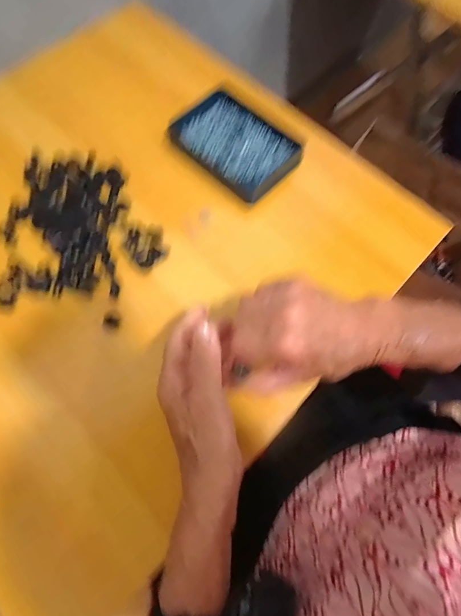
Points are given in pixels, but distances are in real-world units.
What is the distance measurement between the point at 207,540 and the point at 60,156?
0.446 m

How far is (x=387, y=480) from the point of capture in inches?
11.27

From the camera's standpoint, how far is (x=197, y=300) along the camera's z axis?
374 mm

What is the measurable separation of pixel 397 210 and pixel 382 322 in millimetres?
216

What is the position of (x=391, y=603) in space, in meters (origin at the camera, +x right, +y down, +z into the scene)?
(0.098, 0.180, 0.203)

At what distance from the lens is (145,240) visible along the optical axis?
0.393m

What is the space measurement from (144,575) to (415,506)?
0.233 metres

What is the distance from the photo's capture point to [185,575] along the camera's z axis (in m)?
0.219

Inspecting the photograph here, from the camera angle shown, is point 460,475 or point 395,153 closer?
point 460,475

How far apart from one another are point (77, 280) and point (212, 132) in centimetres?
25.7

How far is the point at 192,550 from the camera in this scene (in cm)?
22.1

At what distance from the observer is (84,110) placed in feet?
1.456

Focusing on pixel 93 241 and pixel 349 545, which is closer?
pixel 349 545

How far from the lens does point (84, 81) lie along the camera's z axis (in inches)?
18.14

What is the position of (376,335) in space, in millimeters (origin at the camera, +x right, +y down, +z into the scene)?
(115, 22, 263)

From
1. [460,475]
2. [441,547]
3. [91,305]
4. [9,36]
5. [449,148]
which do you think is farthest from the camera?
[449,148]

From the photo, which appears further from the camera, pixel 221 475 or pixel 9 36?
pixel 9 36

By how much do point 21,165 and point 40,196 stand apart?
0.178 ft

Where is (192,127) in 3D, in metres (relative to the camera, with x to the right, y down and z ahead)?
(-0.050, -0.236, 0.435)

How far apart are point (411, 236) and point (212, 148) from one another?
27.3 centimetres

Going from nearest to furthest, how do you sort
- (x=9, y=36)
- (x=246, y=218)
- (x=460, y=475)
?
(x=460, y=475) → (x=246, y=218) → (x=9, y=36)

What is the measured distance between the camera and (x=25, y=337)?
0.353 m

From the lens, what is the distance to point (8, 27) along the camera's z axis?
0.465m
